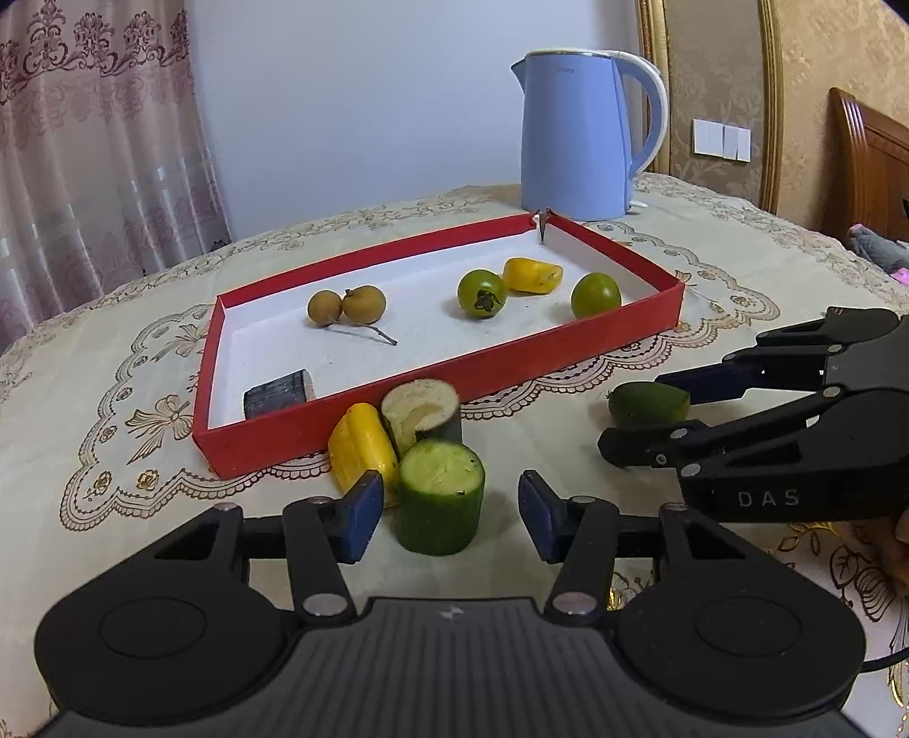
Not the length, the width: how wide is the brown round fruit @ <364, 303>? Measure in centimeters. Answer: 3.2 centimeters.
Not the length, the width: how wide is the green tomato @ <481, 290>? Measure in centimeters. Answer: 3.4 centimeters.
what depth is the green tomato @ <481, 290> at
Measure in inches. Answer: 11.2 inches.
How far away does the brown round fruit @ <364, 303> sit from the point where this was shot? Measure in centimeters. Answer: 29.3 centimeters.
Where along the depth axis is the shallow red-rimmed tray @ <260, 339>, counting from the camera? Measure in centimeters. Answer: 30.8 centimeters.
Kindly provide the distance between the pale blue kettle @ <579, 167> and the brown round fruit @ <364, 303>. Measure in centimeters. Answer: 35.1 centimeters.
